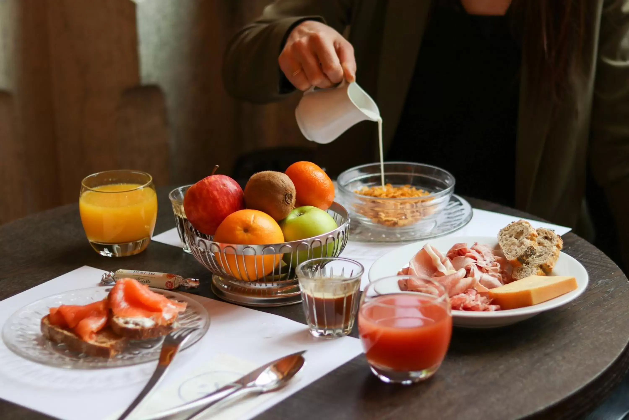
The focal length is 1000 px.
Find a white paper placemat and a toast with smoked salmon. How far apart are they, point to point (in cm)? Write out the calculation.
White paper placemat: at (379, 249), depth ~ 127.0 cm
Toast with smoked salmon: at (112, 320), depth ~ 100.4 cm
Gap in the image plane ~ 29.1 cm
Depth gap = 127.0 - 100.4 = 26.6 cm
Distance = sqrt(gap in the image plane**2 + depth gap**2) = sqrt(29.1**2 + 26.6**2) = 39.4 cm
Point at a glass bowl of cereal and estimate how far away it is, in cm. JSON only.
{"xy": [396, 196], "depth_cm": 135.6}
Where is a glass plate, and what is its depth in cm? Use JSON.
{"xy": [441, 227], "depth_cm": 133.8}
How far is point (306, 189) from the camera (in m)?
1.17
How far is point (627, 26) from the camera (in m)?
1.62
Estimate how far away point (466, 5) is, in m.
1.71
